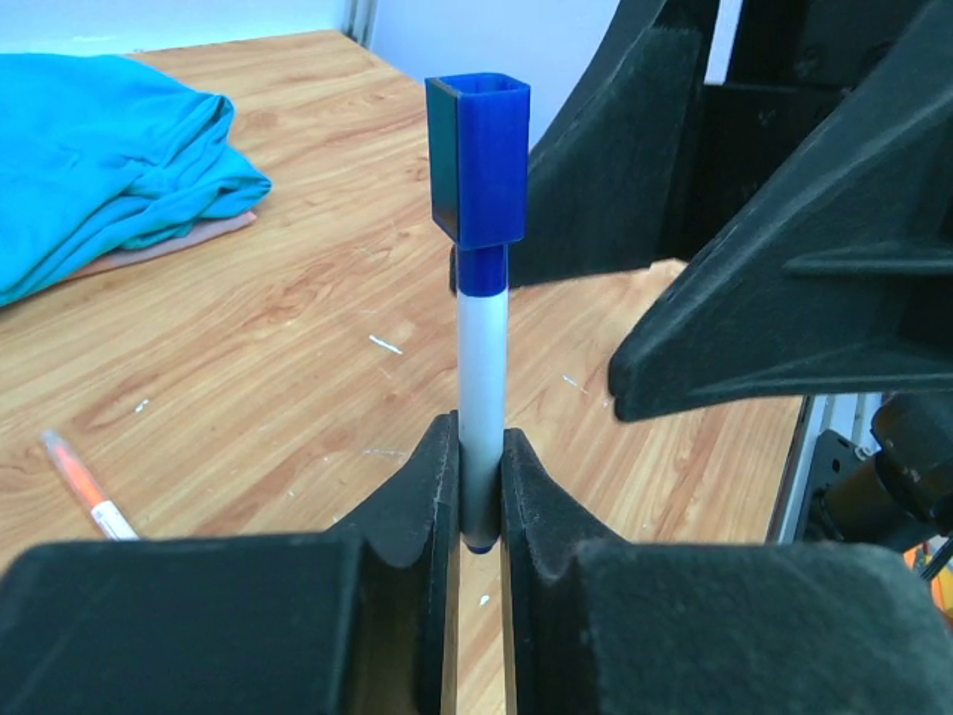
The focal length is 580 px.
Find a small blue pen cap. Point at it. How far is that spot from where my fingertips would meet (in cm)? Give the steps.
Where the fingertips would meet: pixel (482, 435), depth ≈ 14.9 cm
Small blue pen cap: pixel (478, 112), depth ≈ 7.6 cm
Ahead = object depth - fingertip depth = 7.6 - 14.9 = -7.3 cm
Right of the fingertips ≈ 0.0 cm
Down from the fingertips ≈ -5.1 cm
Straight-line distance = √(ahead² + right² + down²) = √((-7.3)² + 0.0² + (-5.1)²) = 8.9 cm
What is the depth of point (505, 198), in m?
0.084
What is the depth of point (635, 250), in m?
0.162
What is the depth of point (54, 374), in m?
0.317
